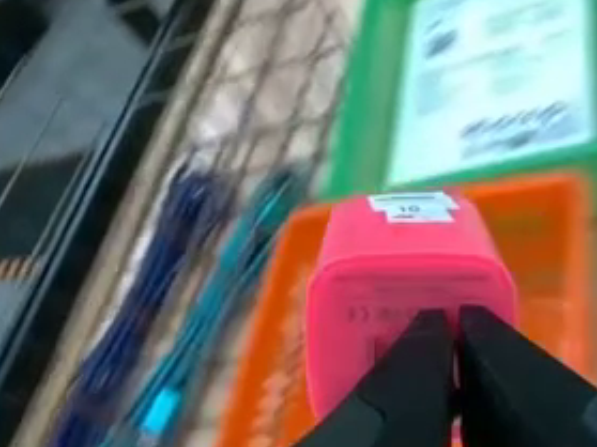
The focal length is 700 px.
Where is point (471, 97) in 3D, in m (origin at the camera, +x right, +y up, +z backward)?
(0.070, 0.051, -0.273)

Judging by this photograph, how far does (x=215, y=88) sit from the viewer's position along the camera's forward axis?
469 millimetres

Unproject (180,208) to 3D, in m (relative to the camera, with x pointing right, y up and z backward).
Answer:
(-0.064, 0.008, -0.403)

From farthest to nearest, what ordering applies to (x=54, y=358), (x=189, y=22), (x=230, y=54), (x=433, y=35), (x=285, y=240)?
1. (x=189, y=22)
2. (x=230, y=54)
3. (x=54, y=358)
4. (x=433, y=35)
5. (x=285, y=240)

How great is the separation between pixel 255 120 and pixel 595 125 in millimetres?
231

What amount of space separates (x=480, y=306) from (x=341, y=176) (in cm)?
16.8

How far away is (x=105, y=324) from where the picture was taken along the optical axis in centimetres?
39.0

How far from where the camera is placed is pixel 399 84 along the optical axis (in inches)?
11.96

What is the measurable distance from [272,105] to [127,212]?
0.362 ft

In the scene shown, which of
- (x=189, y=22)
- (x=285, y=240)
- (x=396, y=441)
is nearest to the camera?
(x=396, y=441)

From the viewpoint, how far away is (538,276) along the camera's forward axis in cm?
23.2

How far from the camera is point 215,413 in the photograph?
310 millimetres

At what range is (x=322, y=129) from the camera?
37.8 centimetres

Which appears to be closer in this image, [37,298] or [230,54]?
[37,298]

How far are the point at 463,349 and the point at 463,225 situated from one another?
2.7 cm

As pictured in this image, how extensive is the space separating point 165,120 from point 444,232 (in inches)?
15.43

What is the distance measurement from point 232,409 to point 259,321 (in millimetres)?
30

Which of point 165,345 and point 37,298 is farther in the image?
point 37,298

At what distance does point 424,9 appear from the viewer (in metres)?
0.325

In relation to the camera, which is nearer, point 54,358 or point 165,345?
point 165,345

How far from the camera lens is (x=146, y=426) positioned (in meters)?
0.304

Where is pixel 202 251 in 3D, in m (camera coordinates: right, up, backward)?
(-0.049, -0.015, -0.377)

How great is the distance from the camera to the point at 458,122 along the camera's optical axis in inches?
10.65
